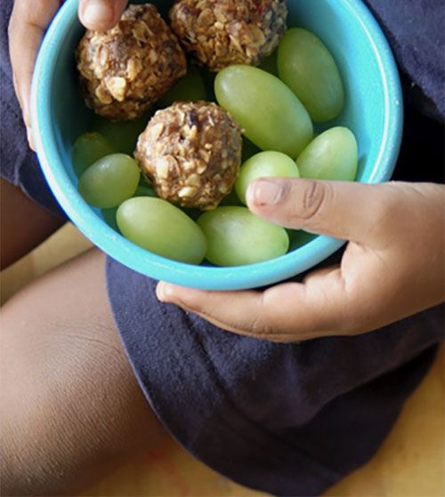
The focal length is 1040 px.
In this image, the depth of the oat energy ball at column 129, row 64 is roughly 319 mm.
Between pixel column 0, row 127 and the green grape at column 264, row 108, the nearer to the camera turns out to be the green grape at column 264, row 108.
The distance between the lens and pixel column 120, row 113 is 330 mm.
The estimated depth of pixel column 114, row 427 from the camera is 383 mm.
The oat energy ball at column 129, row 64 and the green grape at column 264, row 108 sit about 44 mm from each other.
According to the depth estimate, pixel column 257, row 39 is 326 mm from the camera.
